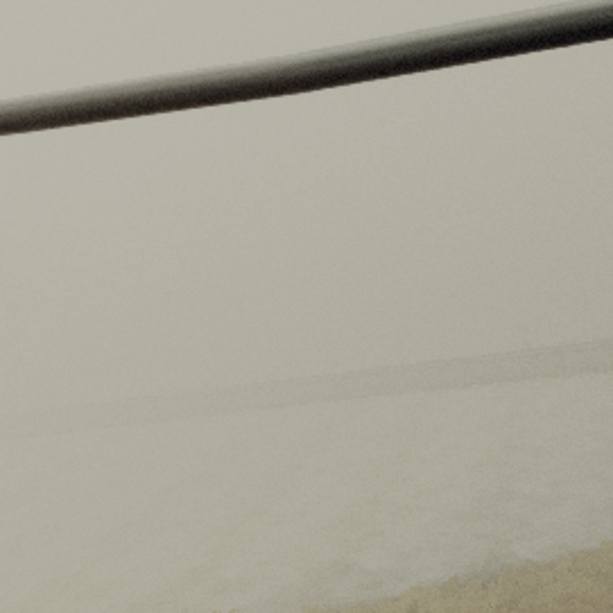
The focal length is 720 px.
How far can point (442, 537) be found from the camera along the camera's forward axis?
24.2 meters

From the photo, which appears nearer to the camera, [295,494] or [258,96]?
[258,96]

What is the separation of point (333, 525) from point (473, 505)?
5363 mm

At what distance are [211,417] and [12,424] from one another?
16.6 metres

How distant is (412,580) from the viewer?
21.4m

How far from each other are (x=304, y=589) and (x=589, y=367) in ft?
81.6

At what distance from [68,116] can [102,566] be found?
29264mm

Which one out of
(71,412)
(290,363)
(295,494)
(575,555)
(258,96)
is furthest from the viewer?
(290,363)

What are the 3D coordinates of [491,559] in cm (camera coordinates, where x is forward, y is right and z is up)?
(2158, 580, -788)

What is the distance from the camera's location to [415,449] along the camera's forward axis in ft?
113

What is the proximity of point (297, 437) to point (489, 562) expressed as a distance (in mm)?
20395

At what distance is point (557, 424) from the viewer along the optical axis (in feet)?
109

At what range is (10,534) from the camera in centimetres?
3394

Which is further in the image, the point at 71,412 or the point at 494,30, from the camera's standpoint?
the point at 71,412

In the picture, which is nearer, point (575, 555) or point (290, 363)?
point (575, 555)

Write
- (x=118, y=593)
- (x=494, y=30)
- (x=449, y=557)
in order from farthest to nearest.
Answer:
(x=118, y=593), (x=449, y=557), (x=494, y=30)

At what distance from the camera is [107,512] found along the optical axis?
34.4m

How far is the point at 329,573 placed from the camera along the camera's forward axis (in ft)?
76.4
